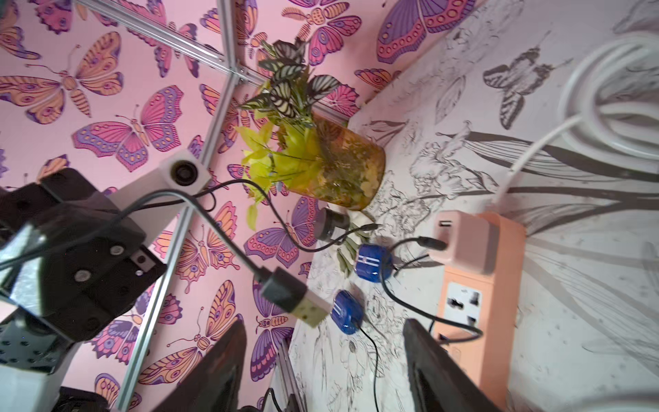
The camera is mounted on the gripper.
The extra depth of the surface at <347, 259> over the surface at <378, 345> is 13.1 centimeters.
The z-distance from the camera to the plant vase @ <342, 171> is 43.9 centimeters.
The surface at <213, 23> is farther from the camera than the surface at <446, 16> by 19.9 centimeters.
